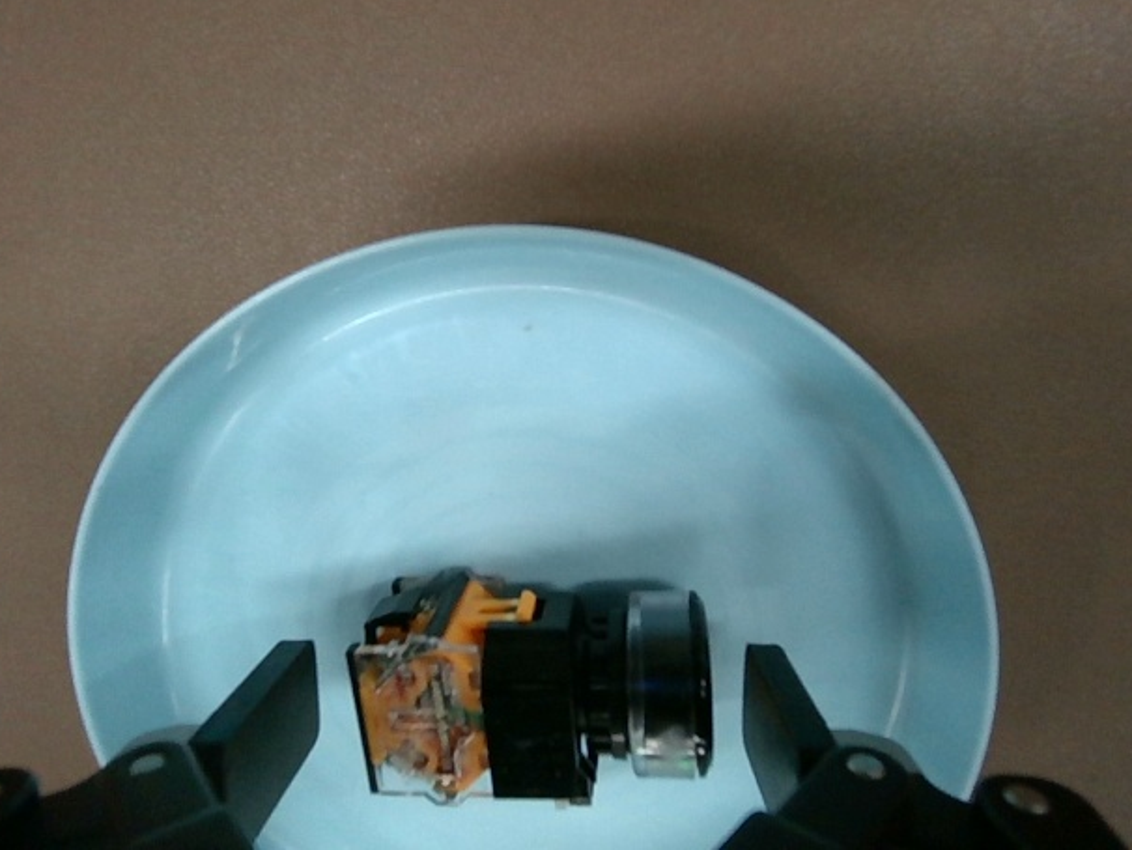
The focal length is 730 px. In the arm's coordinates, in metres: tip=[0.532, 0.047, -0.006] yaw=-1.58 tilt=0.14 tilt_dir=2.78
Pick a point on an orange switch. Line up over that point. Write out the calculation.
Orange switch: pixel (512, 703)
Going straight down, the gripper lands at: (530, 683)
Error right in the picture ≈ 0.001 m
Error up in the picture ≈ 0.016 m (measured in the arm's xy plane; from this camera angle, the point appears below the landing spot)
Picture right, in the arm's axes = (cos(yaw), sin(yaw)) = (cos(-1.58), sin(-1.58)) = (-0.009, -1.000)
Picture up, in the arm's axes = (-sin(yaw), cos(yaw)) = (1.000, -0.009)
Move = error right × picture right + error up × picture up = 0.001 × (-0.009, -1.000) + 0.016 × (1.000, -0.009) = (0.016, -0.001) m
Goal = tip + move = (0.532, 0.047) + (0.016, -0.001) = (0.548, 0.046) m
Distance to move = √(0.016² + (-0.001)²) = 0.016 m
Lined up to begin with (within 0.02 m)? 0.016 < 0.02, so yes
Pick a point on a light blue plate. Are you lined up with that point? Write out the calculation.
Light blue plate: pixel (535, 383)
Going straight down, the gripper lands at: (530, 683)
Error right in the picture ≈ 0.003 m
Error up in the picture ≈ 0.070 m
Picture right, in the arm's axes = (cos(yaw), sin(yaw)) = (cos(-1.58), sin(-1.58)) = (-0.009, -1.000)
Picture up, in the arm's axes = (-sin(yaw), cos(yaw)) = (1.000, -0.009)
Move = error right × picture right + error up × picture up = 0.003 × (-0.009, -1.000) + 0.070 × (1.000, -0.009) = (0.070, -0.004) m
Goal = tip + move = (0.532, 0.047) + (0.070, -0.004) = (0.602, 0.043) m
Distance to move = √(0.070² + (-0.004)²) = 0.070 m
Lined up (within 0.02 m)? 0.070 ≥ 0.02, so no
